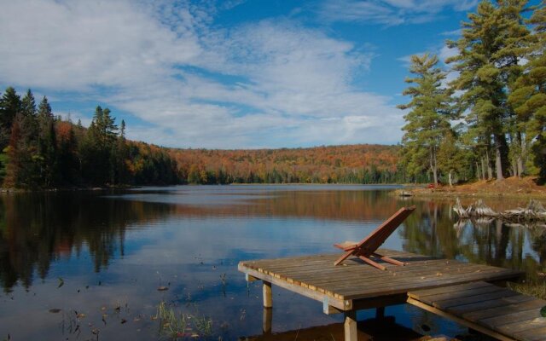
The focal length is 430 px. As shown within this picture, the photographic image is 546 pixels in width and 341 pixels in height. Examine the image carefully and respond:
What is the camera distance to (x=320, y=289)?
6.91 metres

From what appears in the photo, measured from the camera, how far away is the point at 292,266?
29.4ft

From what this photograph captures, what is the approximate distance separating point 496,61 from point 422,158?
15710 mm

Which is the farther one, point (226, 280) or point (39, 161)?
point (39, 161)

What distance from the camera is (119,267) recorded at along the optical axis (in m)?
13.4

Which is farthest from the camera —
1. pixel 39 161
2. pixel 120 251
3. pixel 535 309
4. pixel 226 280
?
pixel 39 161

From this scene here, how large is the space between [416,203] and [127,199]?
30844mm

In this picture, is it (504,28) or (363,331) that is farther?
(504,28)

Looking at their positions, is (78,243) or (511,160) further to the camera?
(511,160)

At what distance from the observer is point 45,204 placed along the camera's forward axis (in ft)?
124

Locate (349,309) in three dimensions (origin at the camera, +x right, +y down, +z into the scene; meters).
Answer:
(1.14, 2.08, 6.40)

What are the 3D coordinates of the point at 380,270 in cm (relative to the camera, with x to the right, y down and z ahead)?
(212, 198, 849)

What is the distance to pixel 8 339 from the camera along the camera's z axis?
7.43 metres

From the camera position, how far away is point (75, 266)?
43.7 ft

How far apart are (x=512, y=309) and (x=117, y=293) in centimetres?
837

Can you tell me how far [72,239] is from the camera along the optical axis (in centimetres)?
1827

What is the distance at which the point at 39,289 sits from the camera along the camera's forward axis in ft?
34.8

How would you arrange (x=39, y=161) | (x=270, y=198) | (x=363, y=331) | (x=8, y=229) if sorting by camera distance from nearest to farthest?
(x=363, y=331)
(x=8, y=229)
(x=270, y=198)
(x=39, y=161)

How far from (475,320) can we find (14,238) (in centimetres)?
1869

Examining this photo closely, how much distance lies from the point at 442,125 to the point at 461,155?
4290mm

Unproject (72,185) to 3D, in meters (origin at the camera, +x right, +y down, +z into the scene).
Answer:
(-35.67, 2.65, 76.31)

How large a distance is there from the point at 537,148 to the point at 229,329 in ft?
104

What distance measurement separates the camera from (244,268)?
942cm
